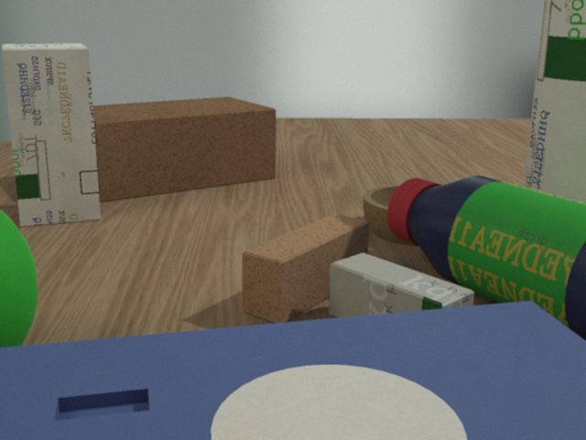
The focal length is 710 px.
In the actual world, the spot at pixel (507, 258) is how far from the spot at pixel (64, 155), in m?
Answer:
0.234
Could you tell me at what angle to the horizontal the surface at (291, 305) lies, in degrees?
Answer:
90
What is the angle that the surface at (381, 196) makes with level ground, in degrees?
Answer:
87
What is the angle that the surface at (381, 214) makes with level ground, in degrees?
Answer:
87
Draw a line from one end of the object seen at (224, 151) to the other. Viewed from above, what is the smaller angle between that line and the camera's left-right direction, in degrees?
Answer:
32
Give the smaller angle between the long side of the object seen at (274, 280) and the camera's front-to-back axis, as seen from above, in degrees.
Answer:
35
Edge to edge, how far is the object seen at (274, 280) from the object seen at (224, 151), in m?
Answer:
0.157
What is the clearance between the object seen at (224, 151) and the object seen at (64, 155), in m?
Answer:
0.004
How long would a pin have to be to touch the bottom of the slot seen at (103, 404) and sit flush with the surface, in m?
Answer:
0.004
